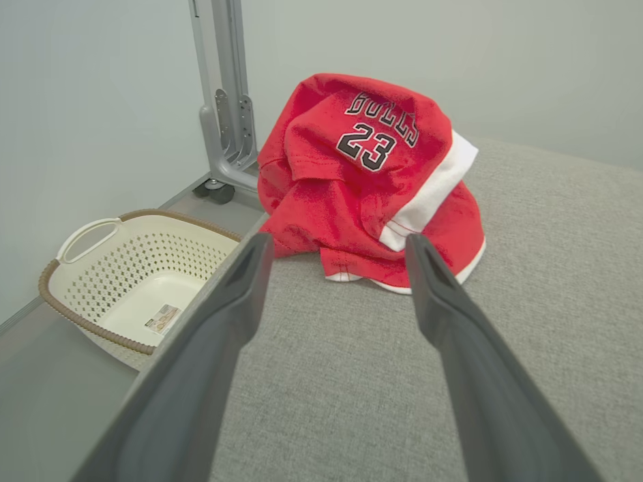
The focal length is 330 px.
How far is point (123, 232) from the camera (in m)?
0.604
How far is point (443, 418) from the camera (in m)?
0.172
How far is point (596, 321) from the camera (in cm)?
21.1
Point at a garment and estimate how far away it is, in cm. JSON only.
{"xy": [365, 159], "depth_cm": 23.6}
